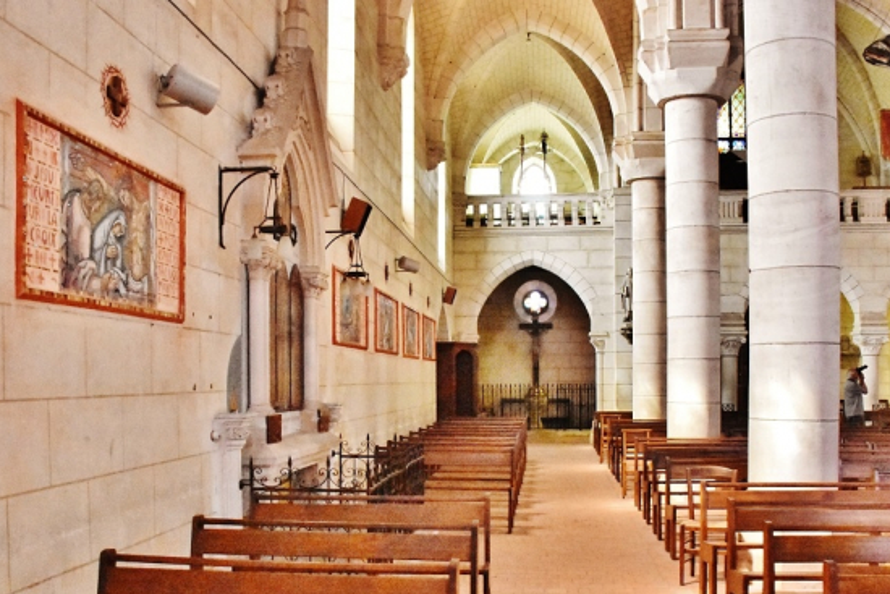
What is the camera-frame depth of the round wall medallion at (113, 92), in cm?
446.5
